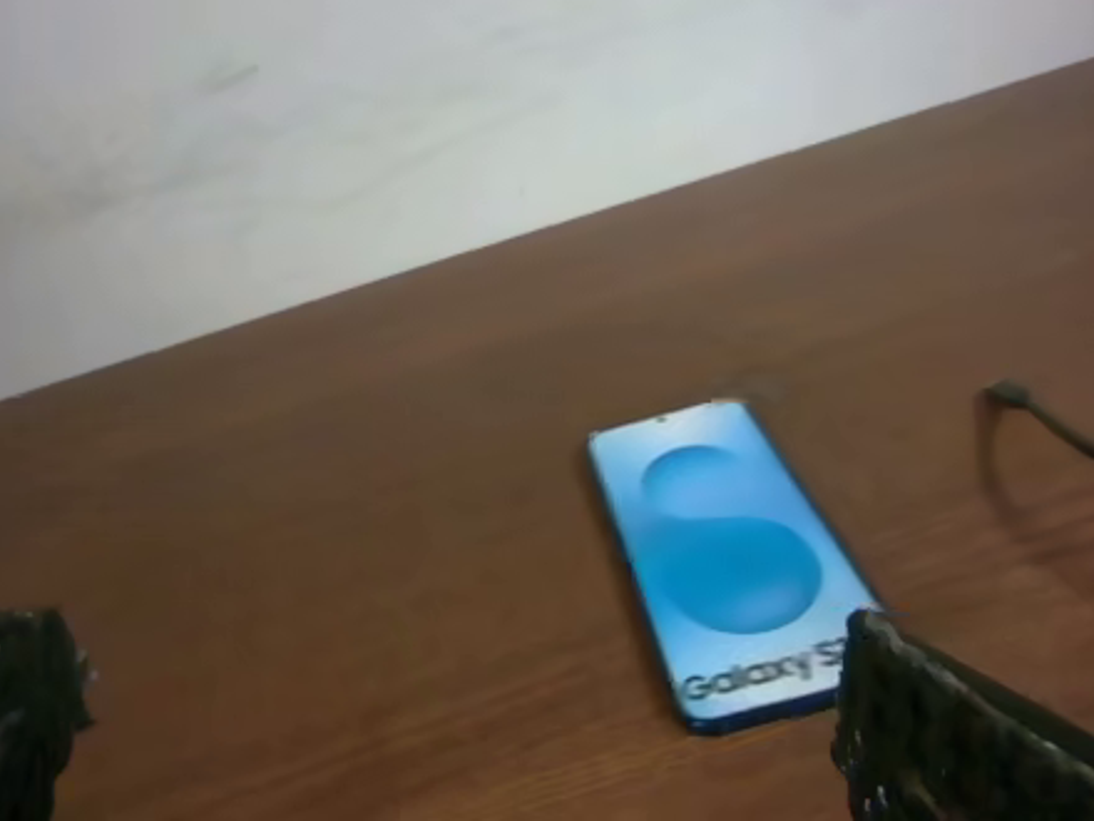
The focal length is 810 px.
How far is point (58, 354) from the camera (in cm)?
61.5
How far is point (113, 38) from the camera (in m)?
0.52
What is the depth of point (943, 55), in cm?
61.7
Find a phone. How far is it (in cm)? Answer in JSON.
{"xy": [752, 585], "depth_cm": 28.9}
